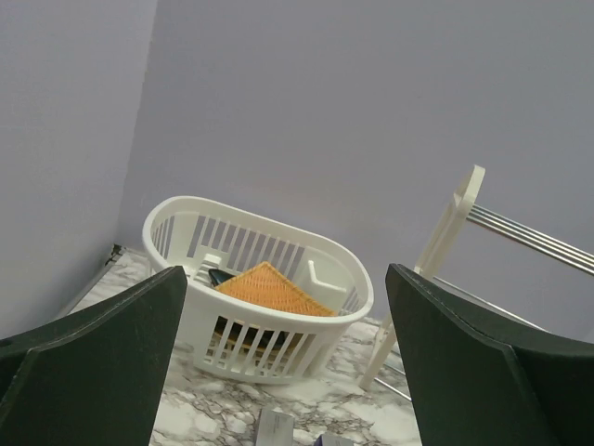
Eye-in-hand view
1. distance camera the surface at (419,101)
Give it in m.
Looking through the camera, the surface at (419,101) is about 0.714 meters away.
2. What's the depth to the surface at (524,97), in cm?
From where the picture was taken, the surface at (524,97) is about 71.5 centimeters away.
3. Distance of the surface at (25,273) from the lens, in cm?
The surface at (25,273) has a depth from the camera of 47.5 centimeters.
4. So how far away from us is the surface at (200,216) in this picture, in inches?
Measured from the camera, the surface at (200,216) is 29.3 inches away.
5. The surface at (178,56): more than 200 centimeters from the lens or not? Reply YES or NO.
NO
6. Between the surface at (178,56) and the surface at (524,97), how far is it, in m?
The distance from the surface at (524,97) to the surface at (178,56) is 0.677 meters.
